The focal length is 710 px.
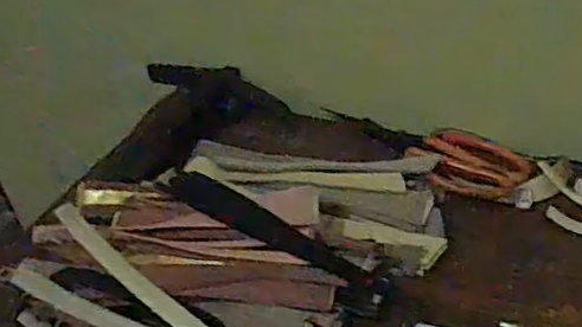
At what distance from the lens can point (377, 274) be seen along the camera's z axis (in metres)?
0.497

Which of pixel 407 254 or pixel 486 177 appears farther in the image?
pixel 486 177

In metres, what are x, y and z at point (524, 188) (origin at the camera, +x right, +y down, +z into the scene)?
(0.189, 0.021, 0.556)

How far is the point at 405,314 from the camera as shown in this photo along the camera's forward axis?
48.0 centimetres

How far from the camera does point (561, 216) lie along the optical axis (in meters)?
0.538

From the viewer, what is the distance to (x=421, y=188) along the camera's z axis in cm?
54.6

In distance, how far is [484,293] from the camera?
499 millimetres

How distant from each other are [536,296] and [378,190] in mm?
140

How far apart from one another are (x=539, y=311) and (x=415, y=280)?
0.090 m

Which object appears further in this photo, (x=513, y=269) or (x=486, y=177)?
(x=486, y=177)

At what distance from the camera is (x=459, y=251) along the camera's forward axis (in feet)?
1.707

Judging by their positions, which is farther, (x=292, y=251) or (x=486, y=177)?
(x=486, y=177)

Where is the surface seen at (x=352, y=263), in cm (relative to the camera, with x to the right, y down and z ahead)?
(4.4, 7.1, 49.8)

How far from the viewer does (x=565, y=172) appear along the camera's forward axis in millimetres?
560

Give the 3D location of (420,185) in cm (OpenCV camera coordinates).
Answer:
(10.2, 1.7, 54.9)

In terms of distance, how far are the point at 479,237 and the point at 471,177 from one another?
0.057 metres

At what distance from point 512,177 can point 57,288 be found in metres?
0.351

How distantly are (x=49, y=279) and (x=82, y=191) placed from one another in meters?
0.094

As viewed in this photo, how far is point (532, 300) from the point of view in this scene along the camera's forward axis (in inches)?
19.34

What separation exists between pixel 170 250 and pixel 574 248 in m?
0.299

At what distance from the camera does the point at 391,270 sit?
502 mm
